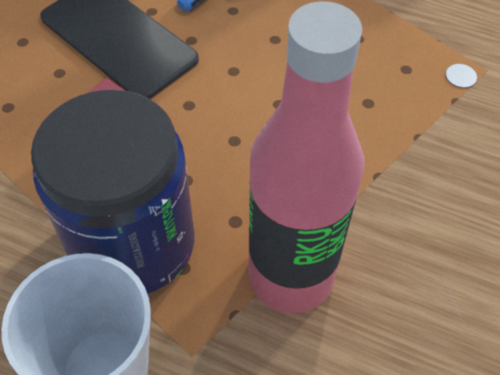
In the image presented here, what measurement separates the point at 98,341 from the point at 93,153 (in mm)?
135

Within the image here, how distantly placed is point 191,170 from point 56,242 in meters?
0.113

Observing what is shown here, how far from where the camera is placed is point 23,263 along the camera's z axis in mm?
472

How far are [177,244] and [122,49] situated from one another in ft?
0.714

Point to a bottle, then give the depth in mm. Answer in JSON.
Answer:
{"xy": [306, 164], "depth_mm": 322}

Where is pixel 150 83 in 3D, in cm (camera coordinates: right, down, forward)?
(-8.2, -8.6, 55.2)

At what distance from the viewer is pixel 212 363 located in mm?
435

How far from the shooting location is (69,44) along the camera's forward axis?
1.924 feet

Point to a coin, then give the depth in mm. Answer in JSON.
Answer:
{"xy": [461, 76], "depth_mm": 568}

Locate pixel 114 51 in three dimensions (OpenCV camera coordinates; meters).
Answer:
(-0.115, -0.115, 0.571)

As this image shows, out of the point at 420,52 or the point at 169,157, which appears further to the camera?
the point at 420,52

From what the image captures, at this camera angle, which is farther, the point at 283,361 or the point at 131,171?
the point at 283,361

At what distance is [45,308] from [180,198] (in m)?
0.101

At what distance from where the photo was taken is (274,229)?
36.6 centimetres

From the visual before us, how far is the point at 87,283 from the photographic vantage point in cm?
39.7

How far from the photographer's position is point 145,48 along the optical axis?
0.573 m

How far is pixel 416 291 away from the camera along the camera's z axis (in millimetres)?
463

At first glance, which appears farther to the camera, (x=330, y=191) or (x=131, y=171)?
(x=131, y=171)

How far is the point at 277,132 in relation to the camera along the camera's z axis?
0.323 metres
